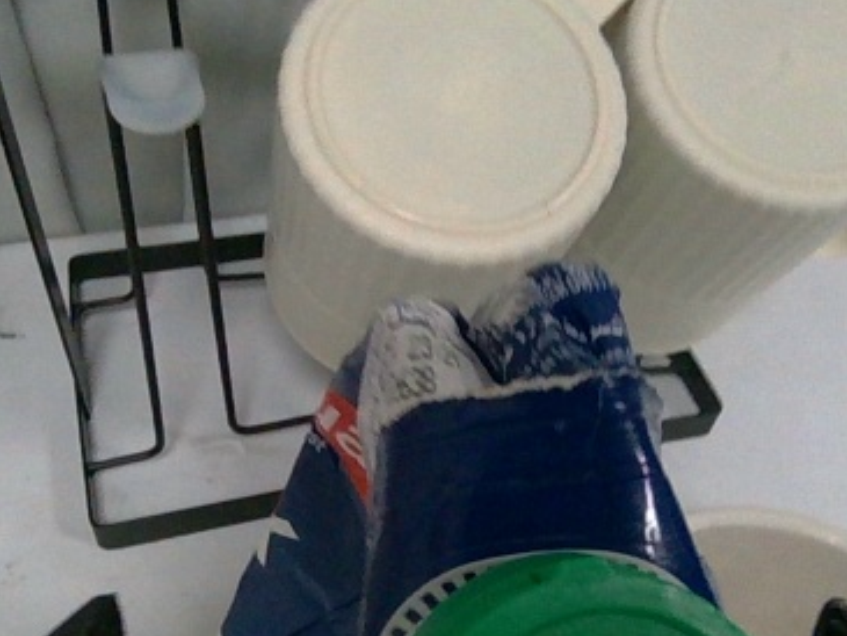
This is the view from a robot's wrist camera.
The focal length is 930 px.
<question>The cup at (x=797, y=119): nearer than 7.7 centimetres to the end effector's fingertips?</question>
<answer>No</answer>
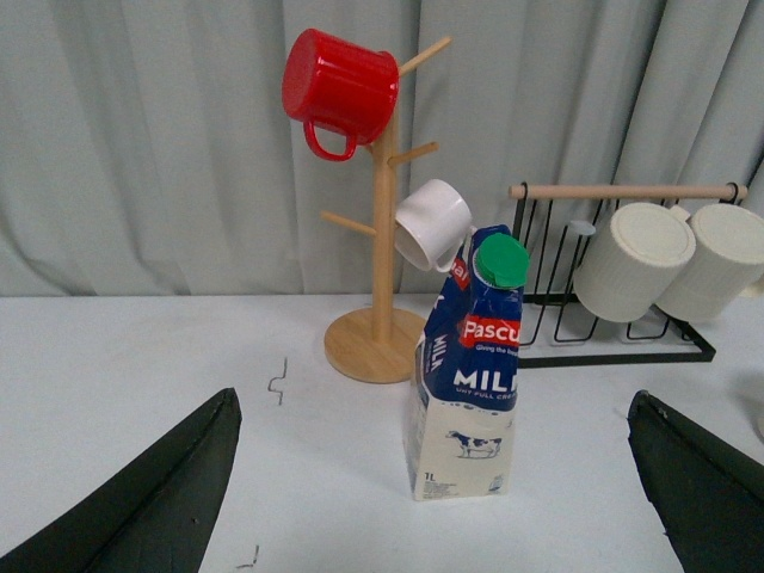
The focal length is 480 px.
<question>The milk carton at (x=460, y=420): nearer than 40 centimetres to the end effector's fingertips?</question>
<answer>Yes</answer>
